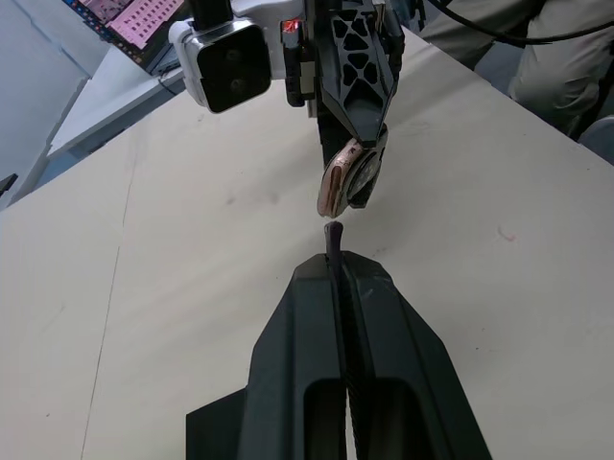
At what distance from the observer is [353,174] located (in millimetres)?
153

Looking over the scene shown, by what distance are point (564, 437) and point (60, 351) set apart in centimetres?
39.5

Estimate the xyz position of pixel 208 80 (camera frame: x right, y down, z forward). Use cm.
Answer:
(-5.4, -8.3, 20.7)

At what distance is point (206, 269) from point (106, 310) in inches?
4.60

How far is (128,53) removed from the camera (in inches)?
35.41

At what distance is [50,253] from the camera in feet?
1.618

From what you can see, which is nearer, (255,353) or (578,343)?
(255,353)

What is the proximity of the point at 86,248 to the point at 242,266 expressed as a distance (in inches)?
10.20

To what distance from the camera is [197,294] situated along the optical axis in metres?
0.314

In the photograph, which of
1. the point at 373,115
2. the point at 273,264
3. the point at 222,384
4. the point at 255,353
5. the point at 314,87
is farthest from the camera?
the point at 273,264

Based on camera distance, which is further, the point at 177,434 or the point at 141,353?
the point at 141,353

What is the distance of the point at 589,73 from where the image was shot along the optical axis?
2.524 ft

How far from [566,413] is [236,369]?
0.184 m

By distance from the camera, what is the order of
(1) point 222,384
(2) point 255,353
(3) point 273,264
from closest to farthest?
(2) point 255,353, (1) point 222,384, (3) point 273,264

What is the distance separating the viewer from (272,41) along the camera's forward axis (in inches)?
8.61

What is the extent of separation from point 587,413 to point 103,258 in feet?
1.443

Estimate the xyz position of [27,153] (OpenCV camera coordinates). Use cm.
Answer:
(-78.4, -21.6, 104.8)

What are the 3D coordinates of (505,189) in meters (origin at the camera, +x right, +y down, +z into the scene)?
(0.128, -0.026, 0.239)

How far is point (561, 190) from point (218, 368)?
247 mm

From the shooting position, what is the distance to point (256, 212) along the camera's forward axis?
13.59 inches

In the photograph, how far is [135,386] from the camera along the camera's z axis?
28.3 cm

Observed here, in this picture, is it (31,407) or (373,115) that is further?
(31,407)

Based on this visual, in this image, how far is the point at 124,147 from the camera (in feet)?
1.997
